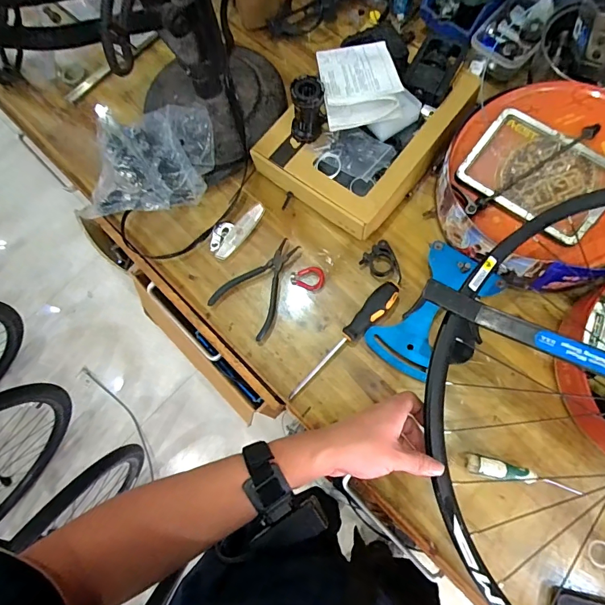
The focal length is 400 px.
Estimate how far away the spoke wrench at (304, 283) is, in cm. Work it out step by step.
Edges: (290, 279), (325, 279)
True size parallel to the image plane ≈ 5.4 cm
Apparent size = 325 - 290 = 35 px
Depth = focal length · true size / apparent size = 400 · 5.4 / 35 = 61.7 cm
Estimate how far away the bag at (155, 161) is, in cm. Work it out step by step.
Edges: (100, 159), (215, 159)
True size parallel to the image plane ≈ 19.0 cm
Apparent size = 215 - 100 = 115 px
Depth = focal length · true size / apparent size = 400 · 19.0 / 115 = 66.1 cm
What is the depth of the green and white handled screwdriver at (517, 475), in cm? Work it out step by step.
Edges: (465, 462), (581, 492)
True size parallel to the image plane ≈ 15.6 cm
Apparent size = √((581 - 465)² + (492 - 462)²) = 120 px
Depth = focal length · true size / apparent size = 400 · 15.6 / 120 = 52.0 cm
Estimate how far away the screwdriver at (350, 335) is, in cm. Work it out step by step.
Edges: (387, 281), (290, 400)
True size parallel to the image plane ≈ 22.3 cm
Apparent size = √((387 - 290)² + (400 - 281)²) = 154 px
Depth = focal length · true size / apparent size = 400 · 22.3 / 154 = 57.9 cm
